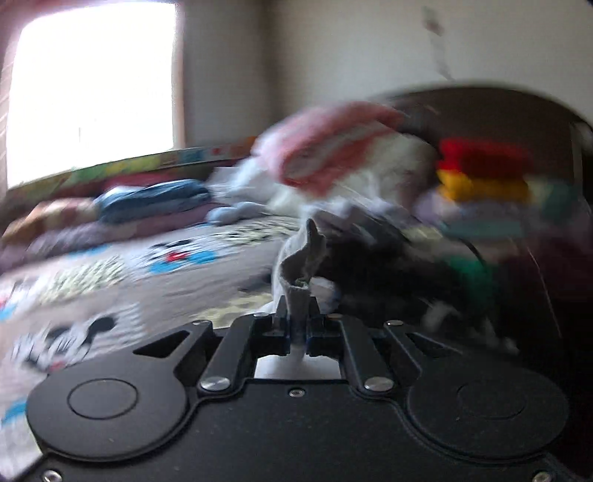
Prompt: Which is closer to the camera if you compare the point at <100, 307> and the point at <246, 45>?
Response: the point at <100, 307>

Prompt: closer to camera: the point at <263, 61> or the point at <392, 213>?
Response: the point at <392, 213>

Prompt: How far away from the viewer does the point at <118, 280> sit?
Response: 53 centimeters

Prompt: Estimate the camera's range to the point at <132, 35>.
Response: 124 centimeters

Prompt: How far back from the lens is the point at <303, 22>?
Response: 151 centimeters

